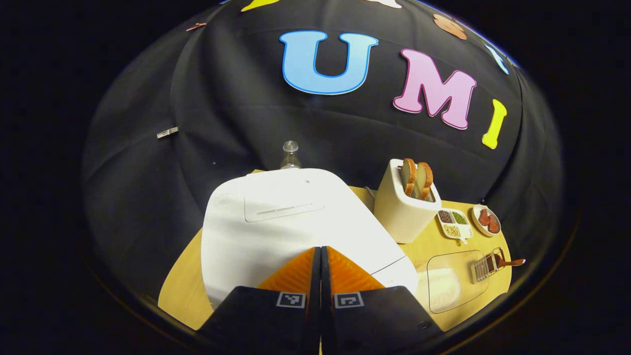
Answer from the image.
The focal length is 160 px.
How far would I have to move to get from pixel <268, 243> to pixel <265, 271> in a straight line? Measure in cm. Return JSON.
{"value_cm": 3.8}
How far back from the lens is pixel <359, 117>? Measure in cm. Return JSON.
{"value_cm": 49.0}
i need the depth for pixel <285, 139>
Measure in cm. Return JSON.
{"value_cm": 55.6}
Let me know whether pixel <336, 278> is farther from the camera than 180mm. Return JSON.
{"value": false}
